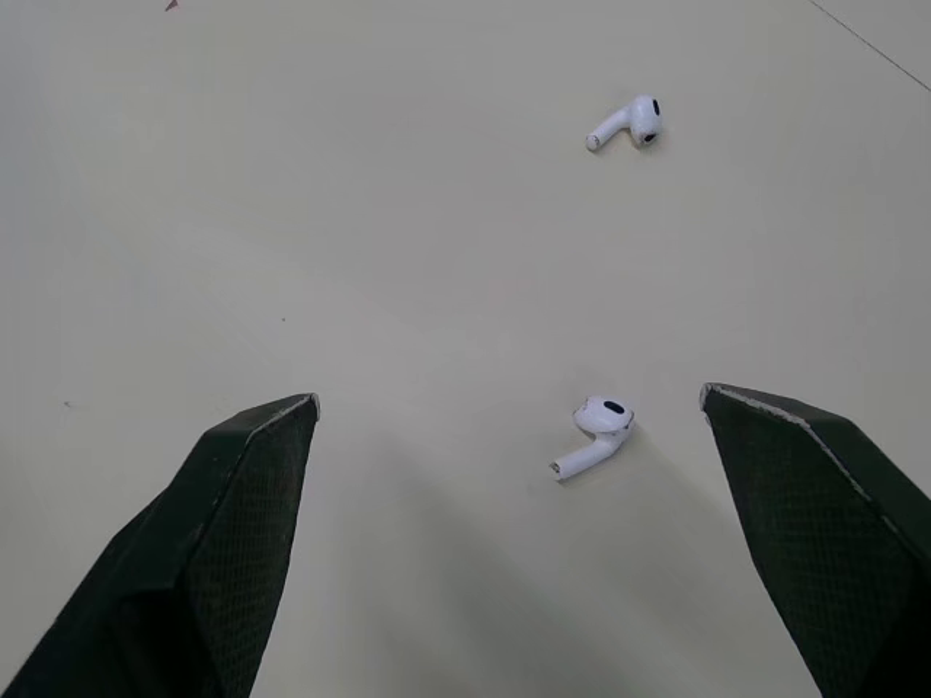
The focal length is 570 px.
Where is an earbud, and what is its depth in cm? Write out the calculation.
Position in the image: (602, 418)
Endpoints: (558, 479), (619, 401)
Apparent size = √((619 - 558)² + (479 - 401)²) = 99 px
Actual size ≈ 2.9 cm
Distance from the camera = focal length × actual size / apparent size = 570 × 2.9 / 99 = 16.7 cm
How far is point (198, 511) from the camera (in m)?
0.062
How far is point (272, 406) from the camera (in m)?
0.092
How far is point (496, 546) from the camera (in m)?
0.153
